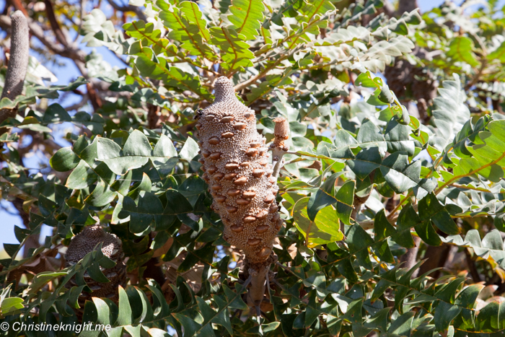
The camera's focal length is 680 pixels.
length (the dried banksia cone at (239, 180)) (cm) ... 17.5
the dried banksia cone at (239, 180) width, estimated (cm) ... 5.0
